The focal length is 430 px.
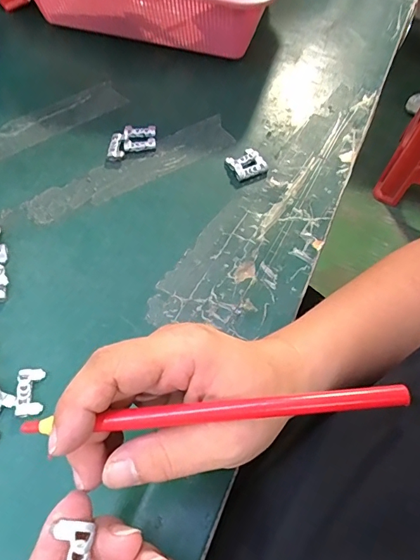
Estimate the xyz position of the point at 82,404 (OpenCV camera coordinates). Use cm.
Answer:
(-5.0, 4.9, 16.9)

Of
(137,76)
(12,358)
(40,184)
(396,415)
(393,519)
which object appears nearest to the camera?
(393,519)

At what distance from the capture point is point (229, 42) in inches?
17.57

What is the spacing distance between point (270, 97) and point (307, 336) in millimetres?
305

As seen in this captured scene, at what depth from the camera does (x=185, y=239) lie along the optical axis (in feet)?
1.155

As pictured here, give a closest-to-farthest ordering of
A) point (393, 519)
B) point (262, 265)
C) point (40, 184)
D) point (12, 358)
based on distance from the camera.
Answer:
point (393, 519) < point (12, 358) < point (262, 265) < point (40, 184)

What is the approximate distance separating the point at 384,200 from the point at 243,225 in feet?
3.841

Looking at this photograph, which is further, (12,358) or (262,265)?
(262,265)

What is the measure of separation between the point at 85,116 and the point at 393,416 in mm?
385

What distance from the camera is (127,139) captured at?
15.77 inches

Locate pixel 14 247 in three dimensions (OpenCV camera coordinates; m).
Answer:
(-0.156, -0.026, 0.344)

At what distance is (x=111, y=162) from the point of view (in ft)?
1.288

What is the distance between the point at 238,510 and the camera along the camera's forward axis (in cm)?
26.8

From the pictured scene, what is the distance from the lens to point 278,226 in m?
0.360

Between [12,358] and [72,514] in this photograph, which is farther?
[12,358]

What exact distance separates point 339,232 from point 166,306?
1067 mm

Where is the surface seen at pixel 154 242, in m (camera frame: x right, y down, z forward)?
(-0.046, -0.030, 0.349)

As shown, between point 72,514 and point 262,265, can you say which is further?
point 262,265

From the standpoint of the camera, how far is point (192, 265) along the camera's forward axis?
0.339 meters

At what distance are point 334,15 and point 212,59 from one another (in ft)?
0.594

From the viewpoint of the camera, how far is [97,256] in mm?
343

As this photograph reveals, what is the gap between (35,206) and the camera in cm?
36.7

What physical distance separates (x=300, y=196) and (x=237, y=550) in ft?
0.895
